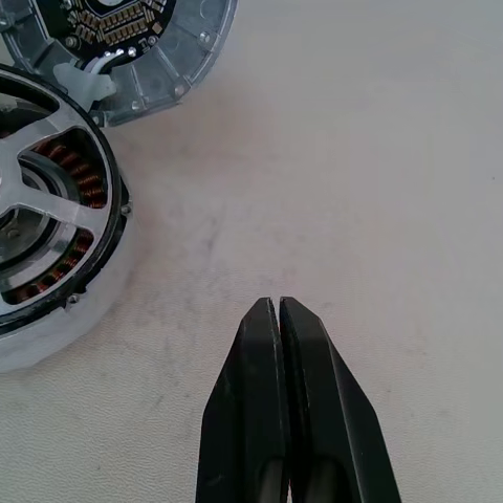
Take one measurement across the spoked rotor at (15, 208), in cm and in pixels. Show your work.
True size ≈ 8.8 cm
Edge pixels: (15, 68), (15, 368)
Size in pixels = 368 - 68 = 300 px
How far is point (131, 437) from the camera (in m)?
0.120
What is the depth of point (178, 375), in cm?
13.1
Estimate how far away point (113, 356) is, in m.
0.130
